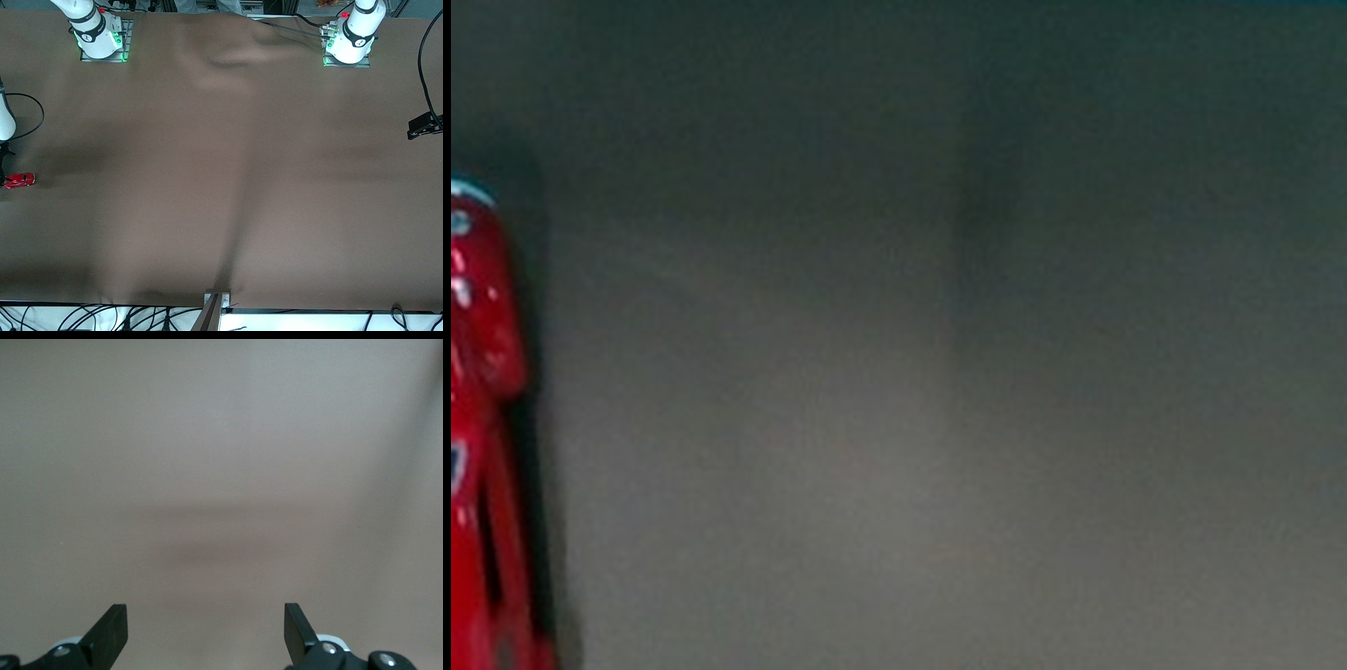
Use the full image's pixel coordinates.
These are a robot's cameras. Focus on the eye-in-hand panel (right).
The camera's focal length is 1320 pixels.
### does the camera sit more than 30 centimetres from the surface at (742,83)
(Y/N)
N

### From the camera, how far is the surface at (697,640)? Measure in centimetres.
22.0 centimetres

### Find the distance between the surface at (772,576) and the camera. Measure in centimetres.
22.1 centimetres

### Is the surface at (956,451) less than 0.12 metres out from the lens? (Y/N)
N

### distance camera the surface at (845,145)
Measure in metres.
0.215 metres

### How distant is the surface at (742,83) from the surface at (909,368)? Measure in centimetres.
5.5 centimetres

